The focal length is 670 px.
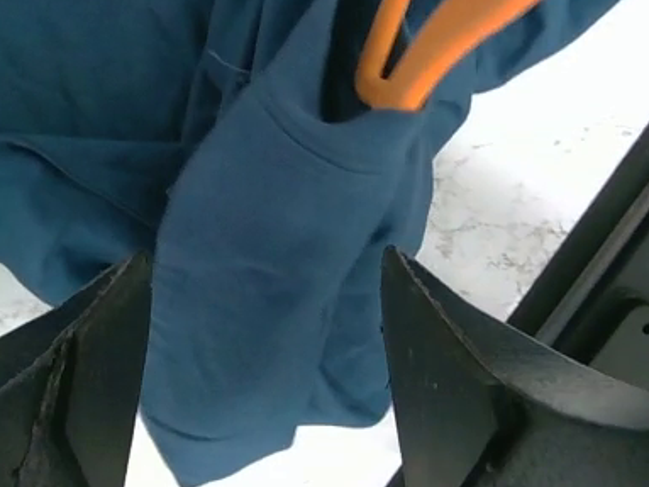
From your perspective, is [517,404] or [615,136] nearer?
[517,404]

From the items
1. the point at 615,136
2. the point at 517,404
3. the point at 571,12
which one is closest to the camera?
the point at 517,404

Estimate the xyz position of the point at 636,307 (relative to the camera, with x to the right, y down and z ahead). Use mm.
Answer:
(149, 30, 334)

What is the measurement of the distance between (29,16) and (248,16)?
9.0cm

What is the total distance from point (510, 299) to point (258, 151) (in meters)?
0.203

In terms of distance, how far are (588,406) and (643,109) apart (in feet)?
0.899

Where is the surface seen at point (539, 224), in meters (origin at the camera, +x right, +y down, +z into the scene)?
(0.100, -0.009, 0.320)

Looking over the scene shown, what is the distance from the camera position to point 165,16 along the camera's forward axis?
0.254m

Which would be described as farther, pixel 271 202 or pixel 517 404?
pixel 271 202

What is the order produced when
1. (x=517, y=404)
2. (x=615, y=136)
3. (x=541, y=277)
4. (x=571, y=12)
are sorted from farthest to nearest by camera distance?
(x=541, y=277)
(x=615, y=136)
(x=571, y=12)
(x=517, y=404)

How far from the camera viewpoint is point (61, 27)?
0.248 meters

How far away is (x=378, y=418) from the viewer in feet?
0.843

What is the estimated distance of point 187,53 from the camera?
0.260 meters

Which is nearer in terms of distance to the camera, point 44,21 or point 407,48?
point 407,48

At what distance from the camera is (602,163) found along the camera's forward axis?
31.5 centimetres

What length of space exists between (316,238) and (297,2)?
0.259 ft

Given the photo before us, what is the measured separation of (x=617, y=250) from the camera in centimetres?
33.6

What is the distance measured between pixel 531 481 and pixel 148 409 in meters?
0.176

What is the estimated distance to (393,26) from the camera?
16.5cm

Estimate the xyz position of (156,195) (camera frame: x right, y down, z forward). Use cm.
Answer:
(-6.6, -1.9, 25.6)

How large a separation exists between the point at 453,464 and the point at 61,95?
8.73 inches

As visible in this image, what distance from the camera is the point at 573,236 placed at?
329 mm

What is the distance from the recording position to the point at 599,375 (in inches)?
3.52
